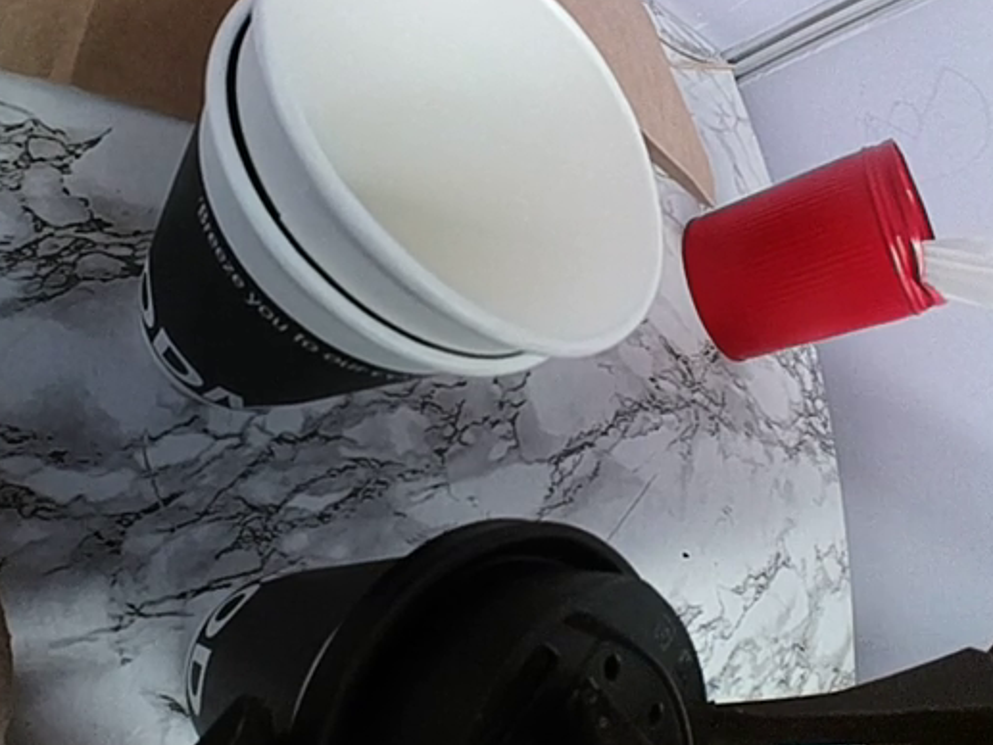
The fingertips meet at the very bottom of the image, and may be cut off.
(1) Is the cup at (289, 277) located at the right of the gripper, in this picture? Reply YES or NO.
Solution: NO
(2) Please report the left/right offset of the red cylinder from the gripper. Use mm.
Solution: 229 right
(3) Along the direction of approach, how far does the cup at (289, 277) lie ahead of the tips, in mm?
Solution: 29
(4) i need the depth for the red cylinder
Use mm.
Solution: 325
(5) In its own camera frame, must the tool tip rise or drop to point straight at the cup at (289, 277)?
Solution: up
